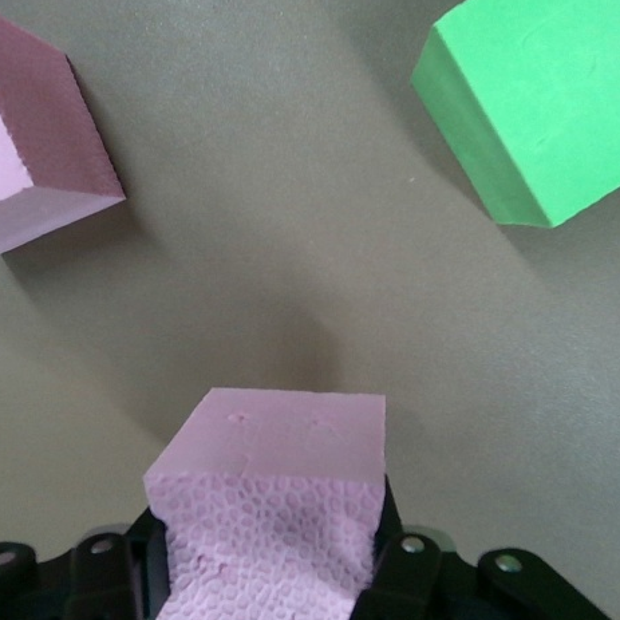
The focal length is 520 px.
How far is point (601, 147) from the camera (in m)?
0.13
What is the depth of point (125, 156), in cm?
20.3
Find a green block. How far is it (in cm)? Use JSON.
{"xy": [557, 95], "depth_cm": 13.1}
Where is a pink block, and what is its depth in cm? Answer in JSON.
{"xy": [267, 486], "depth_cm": 12.2}
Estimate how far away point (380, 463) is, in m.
0.13
